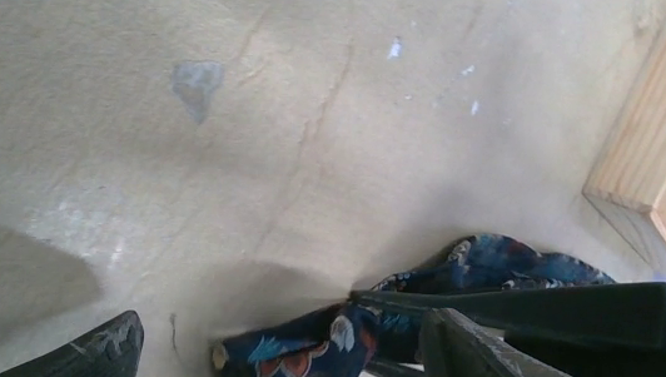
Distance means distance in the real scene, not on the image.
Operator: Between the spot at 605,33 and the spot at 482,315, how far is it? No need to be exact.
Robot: 22 cm
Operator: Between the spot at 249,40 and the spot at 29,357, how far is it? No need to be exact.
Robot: 11 cm
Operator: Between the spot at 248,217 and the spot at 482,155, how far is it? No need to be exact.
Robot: 15 cm
